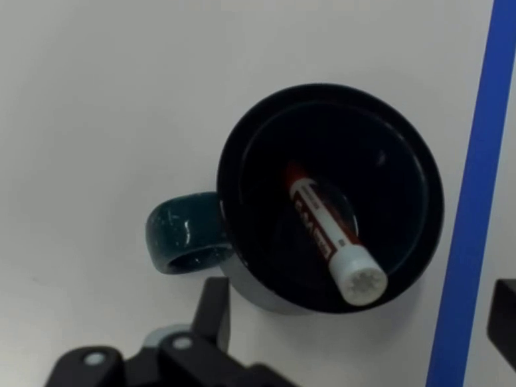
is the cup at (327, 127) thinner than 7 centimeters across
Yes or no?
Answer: no
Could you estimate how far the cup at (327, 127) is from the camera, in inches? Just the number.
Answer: 9.2
